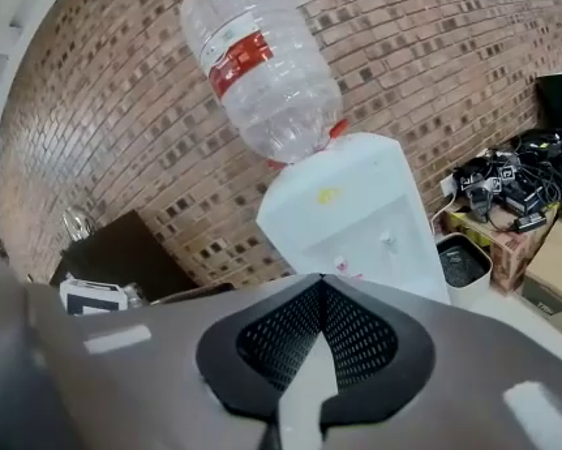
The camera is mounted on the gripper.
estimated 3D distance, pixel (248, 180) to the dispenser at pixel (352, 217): 51 cm.
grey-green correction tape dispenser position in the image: Grey-green correction tape dispenser not found.
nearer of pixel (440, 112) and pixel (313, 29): Pixel (313, 29).
